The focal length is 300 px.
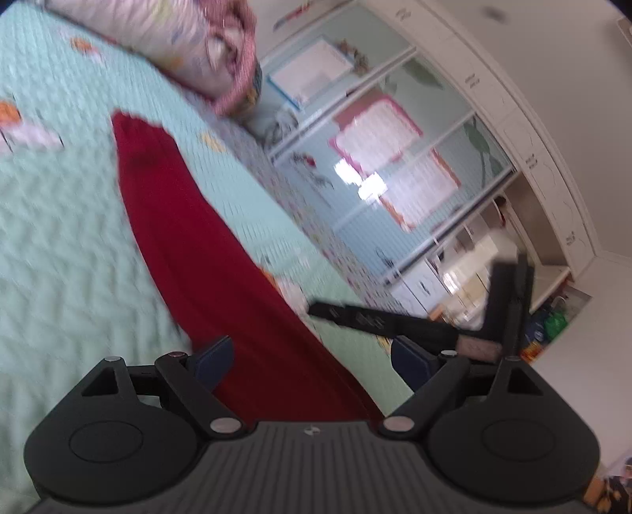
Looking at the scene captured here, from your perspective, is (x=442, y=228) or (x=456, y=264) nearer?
(x=442, y=228)

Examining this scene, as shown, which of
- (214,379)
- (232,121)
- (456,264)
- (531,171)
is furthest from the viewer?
(456,264)

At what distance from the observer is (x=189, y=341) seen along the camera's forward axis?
0.539ft

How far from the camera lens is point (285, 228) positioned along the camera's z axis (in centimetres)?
57.6

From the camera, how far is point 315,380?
0.240 metres

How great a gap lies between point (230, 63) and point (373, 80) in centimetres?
146.0

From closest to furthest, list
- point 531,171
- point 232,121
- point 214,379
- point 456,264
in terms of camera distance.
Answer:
1. point 214,379
2. point 232,121
3. point 531,171
4. point 456,264

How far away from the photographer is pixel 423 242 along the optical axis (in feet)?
7.106

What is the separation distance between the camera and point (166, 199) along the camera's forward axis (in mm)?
243

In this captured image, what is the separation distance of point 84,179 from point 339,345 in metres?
0.341

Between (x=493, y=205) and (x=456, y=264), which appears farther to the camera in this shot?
(x=456, y=264)

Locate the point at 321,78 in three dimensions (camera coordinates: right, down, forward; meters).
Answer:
(0.082, -1.467, 1.930)

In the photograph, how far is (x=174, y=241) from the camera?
217 mm

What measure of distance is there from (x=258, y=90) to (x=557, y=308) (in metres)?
2.832

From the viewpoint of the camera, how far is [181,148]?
389 millimetres

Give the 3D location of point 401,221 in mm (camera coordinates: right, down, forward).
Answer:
(687, -353, 2143)

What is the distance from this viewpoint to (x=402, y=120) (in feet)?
6.399

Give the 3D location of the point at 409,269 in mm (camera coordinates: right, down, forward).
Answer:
(763, 7, 2186)

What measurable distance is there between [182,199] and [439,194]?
217.3cm

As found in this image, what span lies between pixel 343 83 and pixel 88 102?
215.7 centimetres

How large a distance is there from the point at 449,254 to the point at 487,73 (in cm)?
166.9

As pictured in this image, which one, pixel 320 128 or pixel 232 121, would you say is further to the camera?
pixel 320 128

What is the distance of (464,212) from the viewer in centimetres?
207.7
